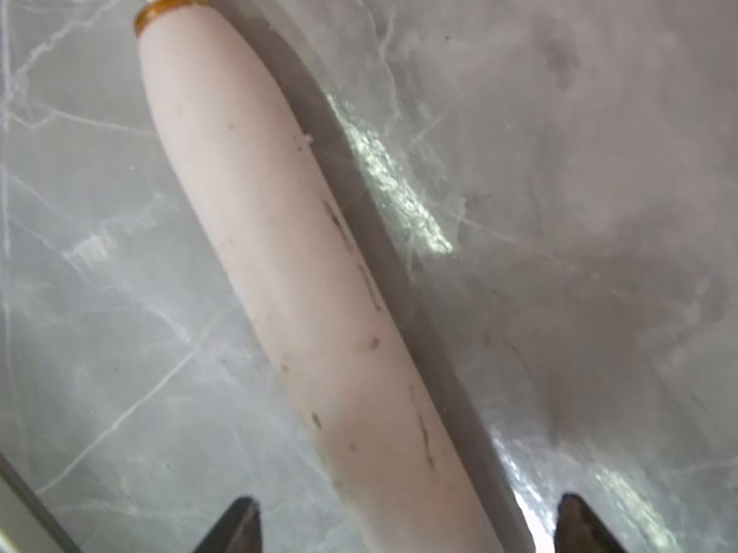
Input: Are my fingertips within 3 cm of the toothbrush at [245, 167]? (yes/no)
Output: No
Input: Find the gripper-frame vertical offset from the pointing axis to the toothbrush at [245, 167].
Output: Up 5.7 cm
